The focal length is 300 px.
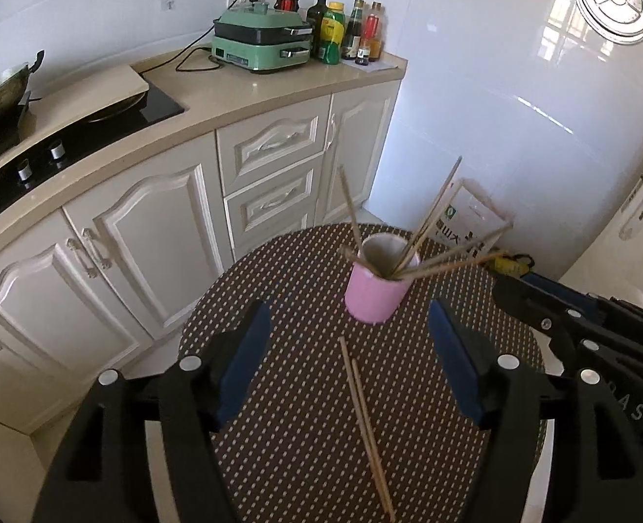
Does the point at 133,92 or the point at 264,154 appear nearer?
the point at 133,92

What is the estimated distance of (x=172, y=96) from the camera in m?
0.647

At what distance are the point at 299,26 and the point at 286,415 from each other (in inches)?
36.66

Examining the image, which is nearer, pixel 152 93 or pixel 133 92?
pixel 133 92

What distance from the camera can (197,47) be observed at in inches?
34.13

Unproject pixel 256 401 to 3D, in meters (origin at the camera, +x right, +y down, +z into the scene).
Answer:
(-0.084, 0.177, 0.346)

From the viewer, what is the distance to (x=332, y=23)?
78.6 centimetres

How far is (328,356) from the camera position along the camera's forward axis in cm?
39.4

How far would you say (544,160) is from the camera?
80.0 cm

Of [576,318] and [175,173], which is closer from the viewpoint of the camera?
[576,318]

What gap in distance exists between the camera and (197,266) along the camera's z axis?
0.901 metres

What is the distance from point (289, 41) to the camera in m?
0.707

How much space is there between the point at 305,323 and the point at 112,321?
0.680 meters

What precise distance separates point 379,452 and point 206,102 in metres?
0.789

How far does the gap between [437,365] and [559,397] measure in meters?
0.364

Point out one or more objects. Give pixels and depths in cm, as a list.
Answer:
- cream cabinet counter (268, 89): 70.9 cm
- pink cup (376, 290): 36.5 cm
- round dotted table (298, 463): 30.2 cm
- green cooker (258, 39): 67.9 cm

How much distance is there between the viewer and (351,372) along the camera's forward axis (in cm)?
38.1

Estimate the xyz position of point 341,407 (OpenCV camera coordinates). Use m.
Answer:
(0.021, 0.186, 0.352)
